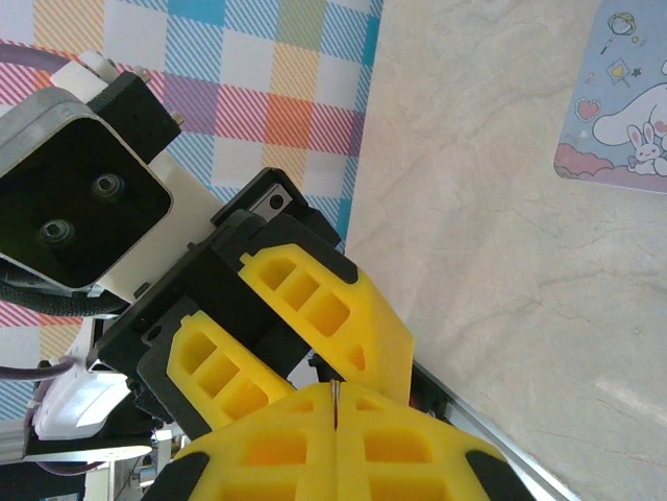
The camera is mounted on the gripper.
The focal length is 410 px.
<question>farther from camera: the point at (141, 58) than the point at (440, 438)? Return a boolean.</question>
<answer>True</answer>
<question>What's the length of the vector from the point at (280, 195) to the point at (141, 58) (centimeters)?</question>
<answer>About 61.7 cm.</answer>
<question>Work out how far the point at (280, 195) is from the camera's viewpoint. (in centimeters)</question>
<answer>About 16.3 cm.</answer>
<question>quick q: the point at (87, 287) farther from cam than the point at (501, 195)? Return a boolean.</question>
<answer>False</answer>
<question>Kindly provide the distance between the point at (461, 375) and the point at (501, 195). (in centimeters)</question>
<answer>22.0 cm</answer>
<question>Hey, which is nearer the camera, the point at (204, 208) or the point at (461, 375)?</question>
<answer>The closer one is the point at (204, 208).</answer>
